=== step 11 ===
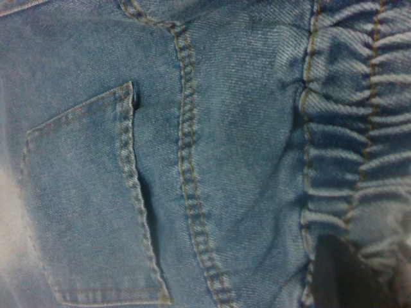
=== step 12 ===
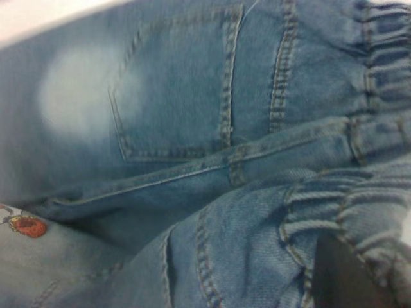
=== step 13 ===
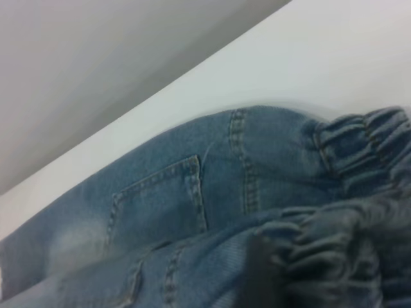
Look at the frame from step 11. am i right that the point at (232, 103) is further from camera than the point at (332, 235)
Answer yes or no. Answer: yes
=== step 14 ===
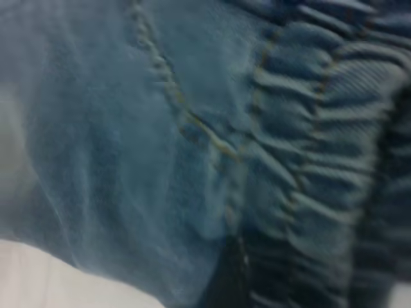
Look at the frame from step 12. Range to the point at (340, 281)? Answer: Close to 9.6 centimetres.
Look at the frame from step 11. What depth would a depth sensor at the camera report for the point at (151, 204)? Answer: Somewhere near 18.4 centimetres.
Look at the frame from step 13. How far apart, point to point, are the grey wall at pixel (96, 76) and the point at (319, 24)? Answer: It's about 25.4 centimetres.
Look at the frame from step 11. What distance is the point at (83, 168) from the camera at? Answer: It's roughly 21.9 centimetres from the lens.
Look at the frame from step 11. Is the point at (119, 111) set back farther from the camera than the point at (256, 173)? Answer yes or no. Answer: yes
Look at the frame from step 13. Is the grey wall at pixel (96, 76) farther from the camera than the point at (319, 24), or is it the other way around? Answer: Looks like the grey wall at pixel (96, 76).
